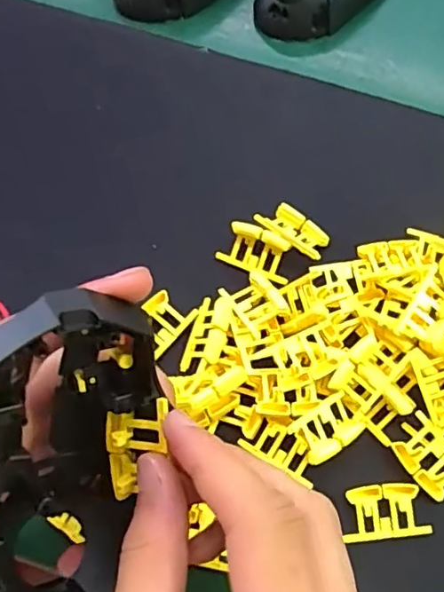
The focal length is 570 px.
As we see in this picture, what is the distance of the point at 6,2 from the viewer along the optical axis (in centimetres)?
43.7

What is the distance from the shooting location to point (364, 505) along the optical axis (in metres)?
0.271

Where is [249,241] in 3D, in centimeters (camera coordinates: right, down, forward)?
(1.9, -3.0, 32.9)

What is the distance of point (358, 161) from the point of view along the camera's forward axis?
0.424 m

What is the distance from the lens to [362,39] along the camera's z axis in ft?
2.533

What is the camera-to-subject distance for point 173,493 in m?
0.181

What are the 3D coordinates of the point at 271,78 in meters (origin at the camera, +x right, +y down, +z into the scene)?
(0.038, -0.150, 0.404)

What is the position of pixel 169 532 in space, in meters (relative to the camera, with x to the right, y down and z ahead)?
(-0.015, 0.073, 0.172)

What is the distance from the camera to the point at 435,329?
0.286 metres

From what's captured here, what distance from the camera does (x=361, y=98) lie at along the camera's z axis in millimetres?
386

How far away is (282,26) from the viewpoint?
413 mm

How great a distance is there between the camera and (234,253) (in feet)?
1.098
